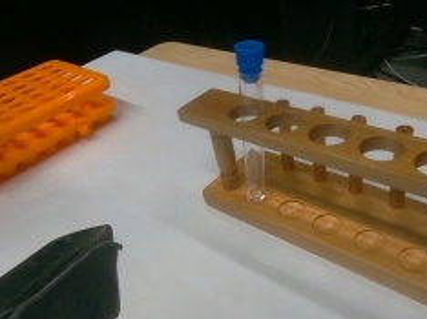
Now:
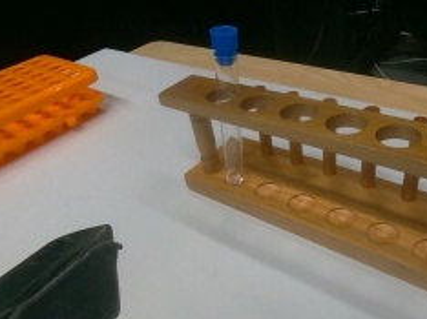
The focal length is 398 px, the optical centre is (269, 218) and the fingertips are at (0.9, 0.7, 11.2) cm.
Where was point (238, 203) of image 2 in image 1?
[259, 222]
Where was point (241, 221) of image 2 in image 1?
[264, 242]
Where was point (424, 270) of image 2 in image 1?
out of view
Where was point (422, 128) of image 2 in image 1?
out of view
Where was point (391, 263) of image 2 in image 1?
[426, 293]
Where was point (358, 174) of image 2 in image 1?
[386, 192]
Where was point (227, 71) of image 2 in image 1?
[252, 88]
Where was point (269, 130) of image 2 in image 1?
[297, 153]
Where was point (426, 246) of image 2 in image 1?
out of view
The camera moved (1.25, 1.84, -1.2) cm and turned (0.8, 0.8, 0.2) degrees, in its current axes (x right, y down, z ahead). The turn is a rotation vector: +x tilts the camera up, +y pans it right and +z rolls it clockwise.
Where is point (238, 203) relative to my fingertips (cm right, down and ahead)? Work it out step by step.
In image 1: (259, 222)
Lens distortion: small
With the camera's turn undone = (259, 222) rotated by (-0.8, -0.8, -0.2) degrees = (253, 228)
Shift in y = 228 - 203 = 25 px
Pixels from centre = 228 - 218 = 10 px
Depth = (focal length × move down - pixels from centre × move ahead) / shift = (398 × 1.84 - 10 × (-1.2)) / 25 = (732.32 - (-12)) / 25 = 744.32 / 25 = 29.8 cm
Right of the camera = (x - centre x) × depth / focal length = (238 - 269) × 29.8 / 398 = -2.3 cm
Down from the camera = (y - centre y) × depth / focal length = (203 - 218) × 29.8 / 398 = -1.1 cm
From the fingertips = (right, down, depth) - fingertips = (-2.3, -1.1, 29.8) - (0.9, 0.7, 11.2) = (-3.2, -1.8, 18.6) cm
Between the fingers? no
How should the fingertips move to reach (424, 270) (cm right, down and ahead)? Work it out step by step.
In image 1: out of view, so can't triangulate
Depth by eye ≈ 22.5 cm
Right of the camera = (x - centre x) × depth / focal length = (424 - 269) × 22.5 / 398 = 8.8 cm
Down from the camera = (y - centre y) × depth / focal length = (270 - 218) × 22.5 / 398 = 2.9 cm
From the fingertips = (right, down, depth) - fingertips = (8.8, 2.9, 22.5) - (0.9, 0.7, 11.2) = (7.9, 2.2, 11.3) cm
Between the fingers? no
